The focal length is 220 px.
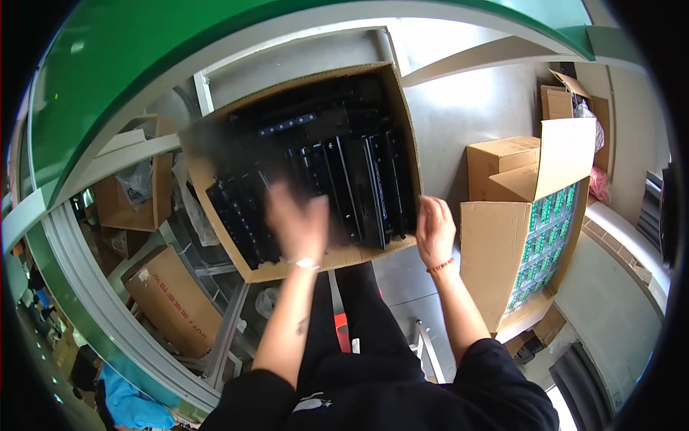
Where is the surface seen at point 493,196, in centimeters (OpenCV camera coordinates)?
(60.6, -8.5, 72.6)

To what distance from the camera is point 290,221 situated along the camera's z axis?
13.83 inches

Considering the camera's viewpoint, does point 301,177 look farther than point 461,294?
Yes

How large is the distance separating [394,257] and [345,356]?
2.561ft

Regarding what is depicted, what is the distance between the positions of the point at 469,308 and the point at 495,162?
662 millimetres

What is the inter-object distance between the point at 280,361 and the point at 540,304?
1.389 metres

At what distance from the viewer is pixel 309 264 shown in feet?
1.103

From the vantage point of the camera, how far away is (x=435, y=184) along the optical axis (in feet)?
3.158

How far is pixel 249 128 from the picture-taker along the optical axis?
0.422 m

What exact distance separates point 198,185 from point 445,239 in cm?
51.6

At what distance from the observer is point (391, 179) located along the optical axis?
449mm

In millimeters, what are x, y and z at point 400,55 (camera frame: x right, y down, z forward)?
(218, -595, 625)

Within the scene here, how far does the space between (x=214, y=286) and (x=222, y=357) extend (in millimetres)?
642

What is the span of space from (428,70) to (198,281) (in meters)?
1.233

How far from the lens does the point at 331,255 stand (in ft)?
1.799

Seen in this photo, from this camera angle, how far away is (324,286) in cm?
73.5

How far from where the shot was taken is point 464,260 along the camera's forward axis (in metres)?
0.698

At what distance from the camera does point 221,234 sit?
462 mm

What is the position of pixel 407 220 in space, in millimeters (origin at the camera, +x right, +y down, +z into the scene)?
(152, 7, 494)
